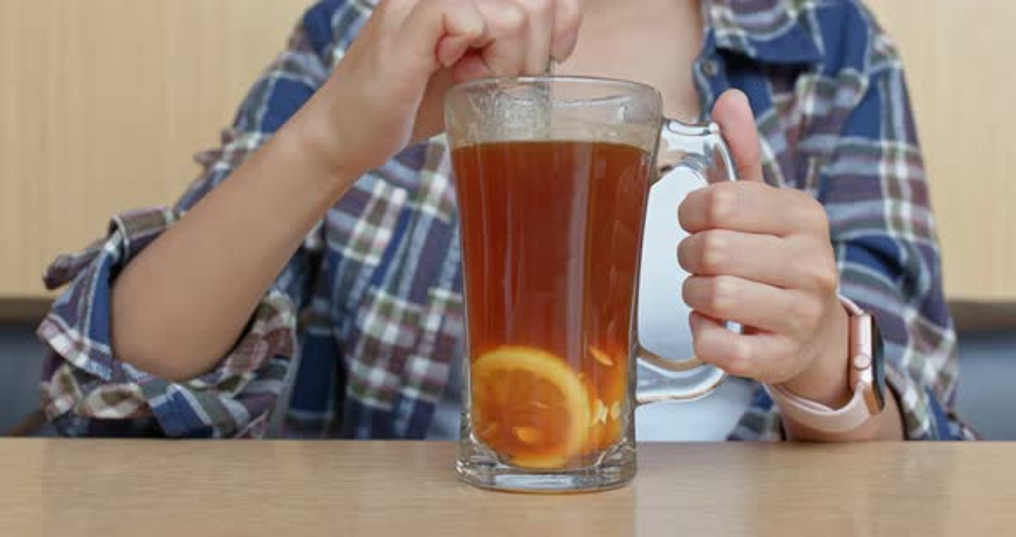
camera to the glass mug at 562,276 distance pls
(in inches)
about 34 inches
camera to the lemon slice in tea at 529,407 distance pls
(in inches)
about 34 inches
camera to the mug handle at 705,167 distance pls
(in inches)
about 38 inches
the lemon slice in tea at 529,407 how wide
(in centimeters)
about 6 centimeters
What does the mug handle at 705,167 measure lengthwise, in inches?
about 5 inches
